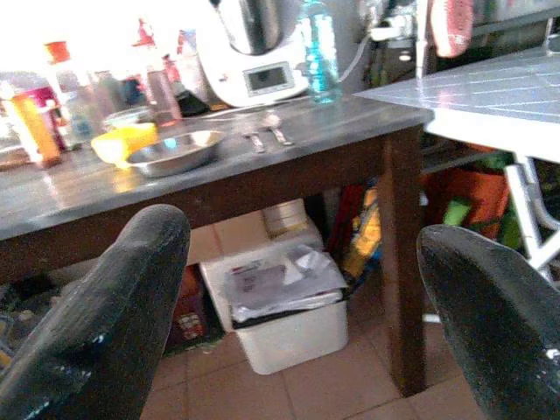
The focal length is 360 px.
the spot at x=259, y=384 / the spot at x=467, y=283 distance (centimeters): 107.8
distance between the spot at x=330, y=258 and the spot at x=473, y=294 (centimeters): 97.1
estimated 3D distance, the spot at x=110, y=25 to the spot at x=158, y=111 (centimeters): 31.3
the spot at x=473, y=294 compared to the spot at x=330, y=258, nearer: spot at x=473, y=294
the spot at x=467, y=283 camera distance (centimeters): 7.9
camera distance the spot at x=110, y=25 minus the spot at x=225, y=146 (centimeters): 39.9
